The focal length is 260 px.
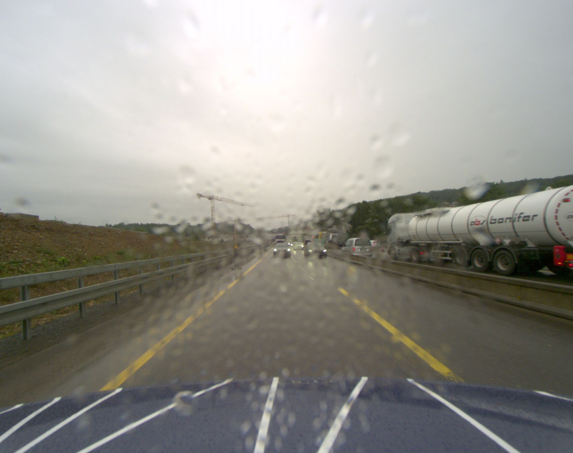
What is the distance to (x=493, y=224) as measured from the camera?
38.5 feet

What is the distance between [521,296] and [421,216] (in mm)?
12816

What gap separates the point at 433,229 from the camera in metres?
16.2

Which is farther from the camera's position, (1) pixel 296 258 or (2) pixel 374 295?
(1) pixel 296 258

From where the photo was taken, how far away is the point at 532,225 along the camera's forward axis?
999cm

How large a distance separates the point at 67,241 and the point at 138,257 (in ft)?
15.5

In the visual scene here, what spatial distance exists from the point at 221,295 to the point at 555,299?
802cm

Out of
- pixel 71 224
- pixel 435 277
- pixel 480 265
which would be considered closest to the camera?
pixel 435 277

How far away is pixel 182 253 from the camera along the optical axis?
27994mm

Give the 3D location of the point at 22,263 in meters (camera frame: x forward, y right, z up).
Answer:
(10.69, -11.39, -1.60)

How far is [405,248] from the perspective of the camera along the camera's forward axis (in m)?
20.0

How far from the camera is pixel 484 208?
1273cm

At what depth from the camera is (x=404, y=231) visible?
20194mm

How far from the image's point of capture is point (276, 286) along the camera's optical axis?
990 cm

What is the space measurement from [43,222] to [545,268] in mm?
25122

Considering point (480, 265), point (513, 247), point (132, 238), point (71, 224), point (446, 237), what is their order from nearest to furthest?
point (513, 247) < point (480, 265) < point (446, 237) < point (71, 224) < point (132, 238)

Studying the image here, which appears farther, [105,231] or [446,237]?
[105,231]

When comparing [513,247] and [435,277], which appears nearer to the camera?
[435,277]

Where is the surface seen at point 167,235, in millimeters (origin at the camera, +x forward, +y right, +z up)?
(31462, -14651, -1140)

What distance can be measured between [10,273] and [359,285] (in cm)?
1345

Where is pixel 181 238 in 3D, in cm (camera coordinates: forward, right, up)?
(3417, -1412, -166)

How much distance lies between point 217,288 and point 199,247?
2775 cm

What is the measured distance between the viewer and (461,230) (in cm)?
1376
